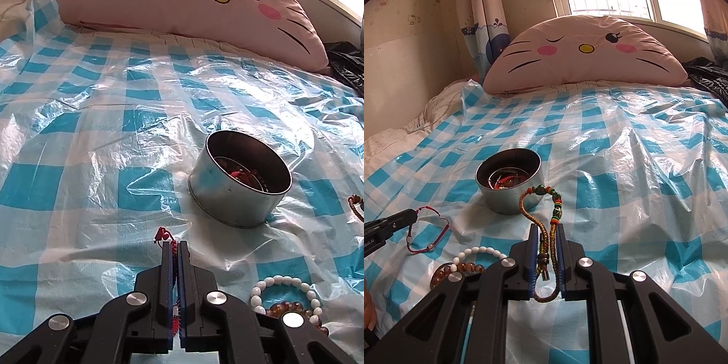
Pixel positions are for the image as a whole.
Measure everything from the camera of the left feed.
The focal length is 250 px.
How far into the scene is the spot at pixel (82, 72), counting from the camera in mm? Answer in JSON.
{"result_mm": 430}
Depth to the blue-and-white checked plastic sheet located at (18, 182), please. Answer in mm. Answer in JSON.
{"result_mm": 195}
Figure out whether the spot at pixel (226, 29) or the round metal tin located at (239, 184) is nearer the camera. Answer in JSON.
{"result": "round metal tin located at (239, 184)"}
For this image, determine the depth of the spot at pixel (304, 149). Answer in mm. Answer in JSON.
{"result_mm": 345}
Taking depth into account, what's the distance between the spot at pixel (226, 29) and the round metal tin located at (239, 184) in mm? Answer in JSON.
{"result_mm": 777}
